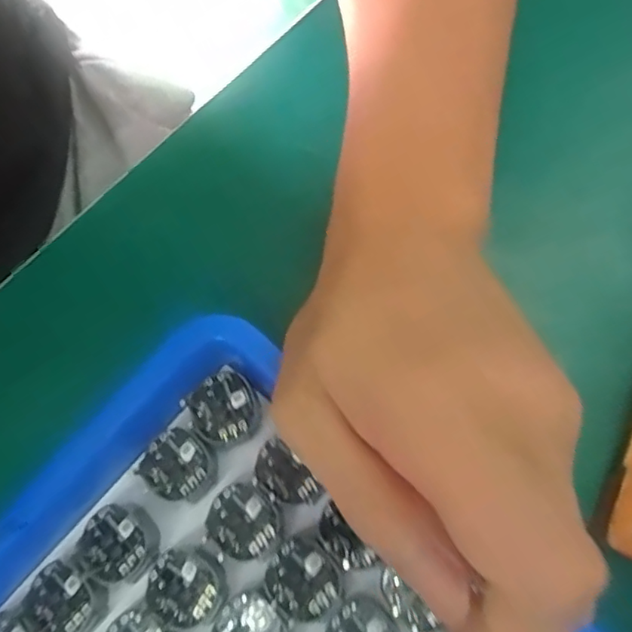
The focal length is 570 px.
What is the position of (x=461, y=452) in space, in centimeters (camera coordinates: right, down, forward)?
(3.2, 3.0, 12.6)

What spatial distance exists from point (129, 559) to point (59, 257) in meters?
0.153

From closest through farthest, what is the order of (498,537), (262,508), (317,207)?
(498,537) → (262,508) → (317,207)

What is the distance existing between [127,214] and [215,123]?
64 millimetres

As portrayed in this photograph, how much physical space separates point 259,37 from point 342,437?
1311mm

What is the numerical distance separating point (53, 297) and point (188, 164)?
0.094 meters

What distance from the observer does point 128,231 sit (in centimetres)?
29.0

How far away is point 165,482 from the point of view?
0.213 m

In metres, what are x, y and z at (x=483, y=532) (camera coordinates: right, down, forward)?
(0.034, 0.045, 0.118)

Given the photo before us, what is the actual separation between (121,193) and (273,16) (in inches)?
44.26

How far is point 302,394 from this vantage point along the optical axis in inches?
6.07

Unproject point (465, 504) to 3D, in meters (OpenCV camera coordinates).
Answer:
(0.032, 0.040, 0.122)

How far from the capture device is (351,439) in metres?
0.145

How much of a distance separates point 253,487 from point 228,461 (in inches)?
0.54

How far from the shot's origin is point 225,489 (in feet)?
0.694

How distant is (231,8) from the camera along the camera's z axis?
4.229 ft

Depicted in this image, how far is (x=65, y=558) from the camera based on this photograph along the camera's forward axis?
210 mm

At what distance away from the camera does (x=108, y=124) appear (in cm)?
36.7

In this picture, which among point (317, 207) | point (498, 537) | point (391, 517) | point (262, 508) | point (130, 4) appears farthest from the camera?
point (130, 4)

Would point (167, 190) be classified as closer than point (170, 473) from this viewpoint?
No

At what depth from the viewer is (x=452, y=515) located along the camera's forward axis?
0.124 m

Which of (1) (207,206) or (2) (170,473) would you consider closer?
(2) (170,473)

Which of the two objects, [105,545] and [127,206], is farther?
[127,206]
